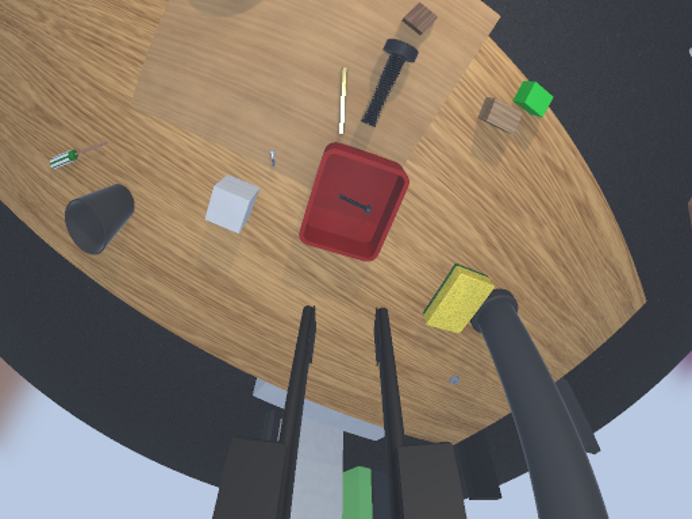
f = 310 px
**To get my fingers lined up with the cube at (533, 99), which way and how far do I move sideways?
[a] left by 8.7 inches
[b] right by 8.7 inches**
b

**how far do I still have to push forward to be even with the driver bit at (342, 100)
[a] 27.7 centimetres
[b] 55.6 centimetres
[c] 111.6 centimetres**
a

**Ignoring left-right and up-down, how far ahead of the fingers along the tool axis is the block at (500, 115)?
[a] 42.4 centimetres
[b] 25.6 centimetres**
b

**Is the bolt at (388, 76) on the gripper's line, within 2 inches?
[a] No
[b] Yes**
a

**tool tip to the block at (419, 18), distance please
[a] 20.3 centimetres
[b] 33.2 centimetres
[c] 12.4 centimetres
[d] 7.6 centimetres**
b

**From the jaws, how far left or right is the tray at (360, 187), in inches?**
Right by 0.6 inches.

